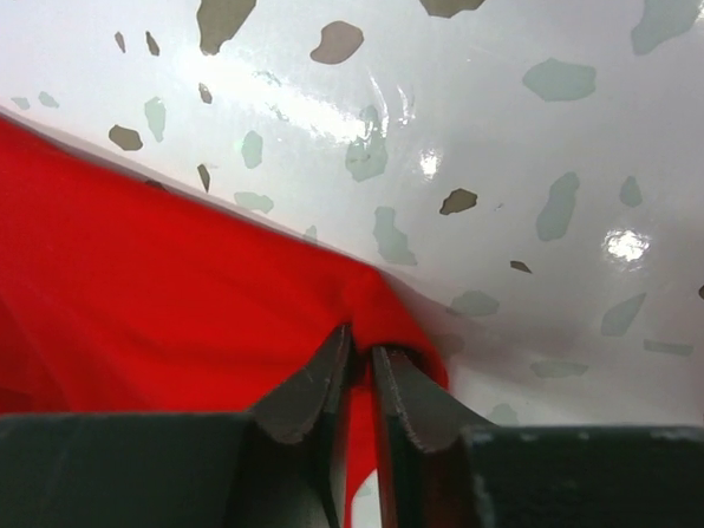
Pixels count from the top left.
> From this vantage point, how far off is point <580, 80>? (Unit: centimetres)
Approx. 9.4 cm
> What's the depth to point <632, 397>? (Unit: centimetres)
Approx. 12.5 cm
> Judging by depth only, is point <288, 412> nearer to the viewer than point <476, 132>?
Yes
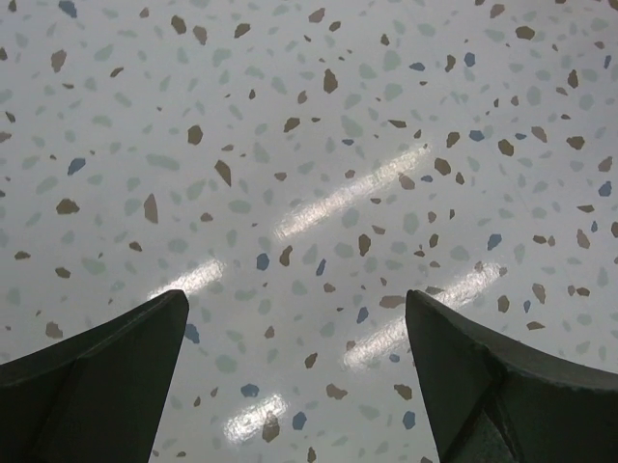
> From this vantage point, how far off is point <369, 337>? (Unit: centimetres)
Approx. 34.6 cm
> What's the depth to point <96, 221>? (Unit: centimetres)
Approx. 33.7 cm
